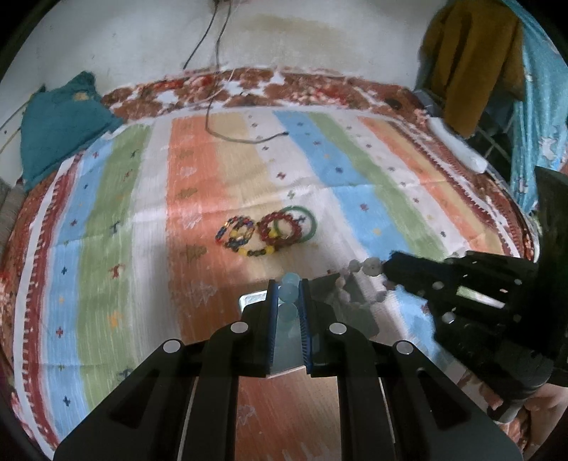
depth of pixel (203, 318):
0.248 m
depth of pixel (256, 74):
0.738 m
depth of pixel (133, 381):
0.043 m
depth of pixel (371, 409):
0.040 m
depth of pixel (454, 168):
0.691 m
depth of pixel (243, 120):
0.563 m
